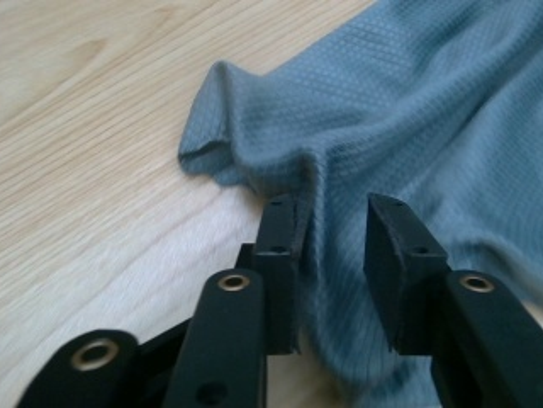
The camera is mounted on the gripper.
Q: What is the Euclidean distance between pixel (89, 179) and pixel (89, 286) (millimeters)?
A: 40 millimeters.
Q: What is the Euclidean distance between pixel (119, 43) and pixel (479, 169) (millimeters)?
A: 158 millimeters.
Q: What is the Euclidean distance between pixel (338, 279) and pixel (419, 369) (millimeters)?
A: 30 millimeters.
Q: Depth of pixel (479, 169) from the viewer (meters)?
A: 0.119 meters.
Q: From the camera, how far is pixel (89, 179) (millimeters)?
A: 139 millimeters.
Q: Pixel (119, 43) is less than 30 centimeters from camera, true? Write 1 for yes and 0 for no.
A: 1
